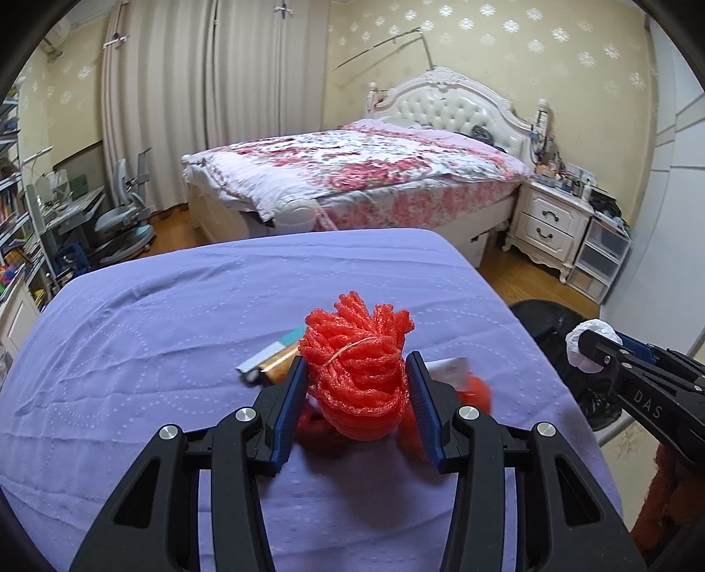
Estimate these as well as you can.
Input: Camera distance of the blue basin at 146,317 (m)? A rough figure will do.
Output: not found
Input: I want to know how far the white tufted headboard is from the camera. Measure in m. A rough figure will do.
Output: 1.8
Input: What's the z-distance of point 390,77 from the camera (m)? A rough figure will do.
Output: 2.1
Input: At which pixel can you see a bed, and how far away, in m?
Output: 353,176, 0.7 m
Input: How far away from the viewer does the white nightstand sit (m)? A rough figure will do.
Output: 1.4
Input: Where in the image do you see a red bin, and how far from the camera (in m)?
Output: no red bin in this image
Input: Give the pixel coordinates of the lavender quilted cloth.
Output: 185,335
